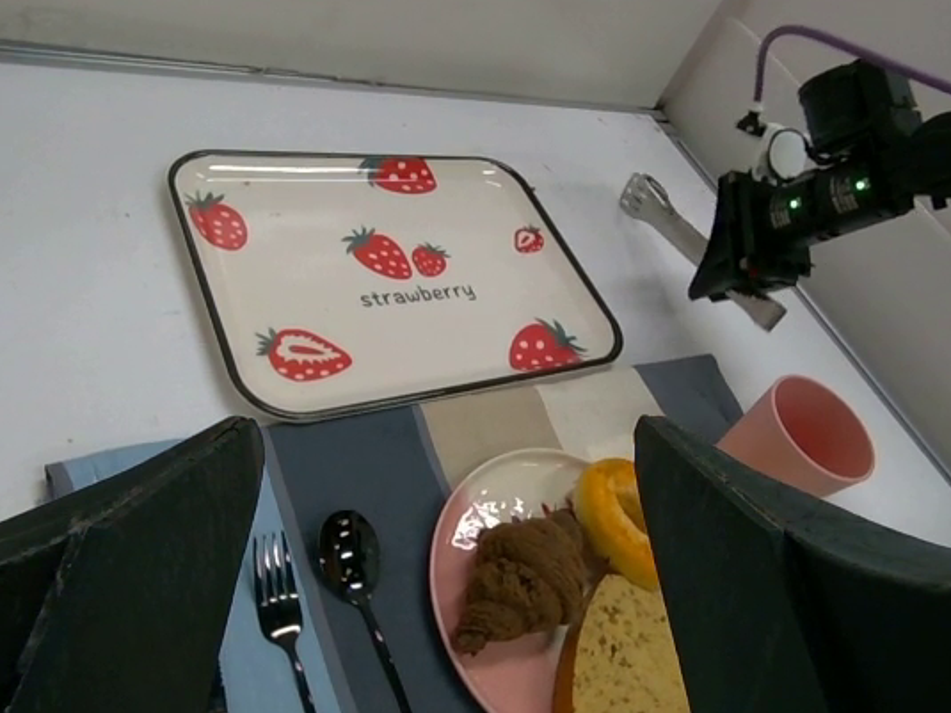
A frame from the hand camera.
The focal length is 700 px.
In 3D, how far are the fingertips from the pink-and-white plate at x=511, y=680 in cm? 31.8 centimetres
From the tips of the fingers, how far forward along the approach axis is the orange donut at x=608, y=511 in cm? 12.9 centimetres
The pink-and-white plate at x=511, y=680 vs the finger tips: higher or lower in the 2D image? lower
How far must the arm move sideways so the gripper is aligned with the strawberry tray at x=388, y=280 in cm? left by 6.5 centimetres
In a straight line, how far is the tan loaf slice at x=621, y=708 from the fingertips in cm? 32.7 centimetres
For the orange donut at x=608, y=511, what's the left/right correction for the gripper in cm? right by 9.6 centimetres
